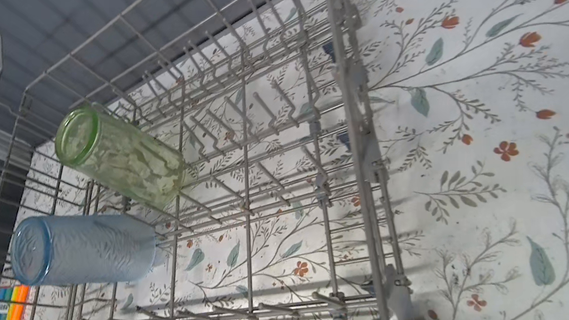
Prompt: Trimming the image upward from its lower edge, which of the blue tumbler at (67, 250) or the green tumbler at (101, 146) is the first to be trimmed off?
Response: the blue tumbler

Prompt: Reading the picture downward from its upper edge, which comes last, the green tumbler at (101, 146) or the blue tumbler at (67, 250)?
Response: the blue tumbler

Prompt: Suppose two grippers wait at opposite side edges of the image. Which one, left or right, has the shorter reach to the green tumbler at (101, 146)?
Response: left

